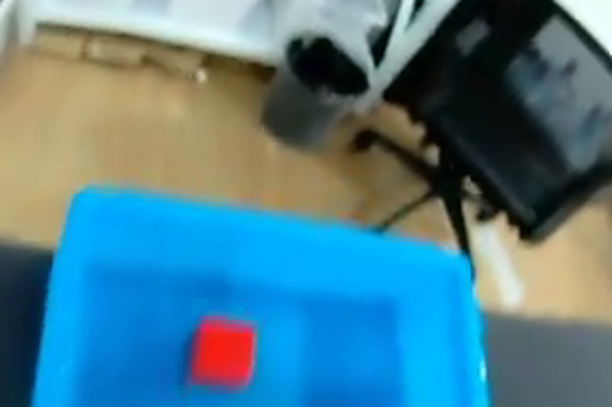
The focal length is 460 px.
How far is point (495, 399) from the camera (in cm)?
32.1
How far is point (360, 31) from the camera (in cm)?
116.9
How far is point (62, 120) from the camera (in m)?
1.128
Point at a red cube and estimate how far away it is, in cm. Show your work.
Location: (223, 344)
Opposite edges: (191, 349), (254, 355)
Size in pixels = √((254 - 191)² + (355 - 349)²) = 63 px
Physical size ≈ 3.2 cm
Depth = focal length × physical size / size in pixels = 460 × 3.2 / 63 = 23.4 cm
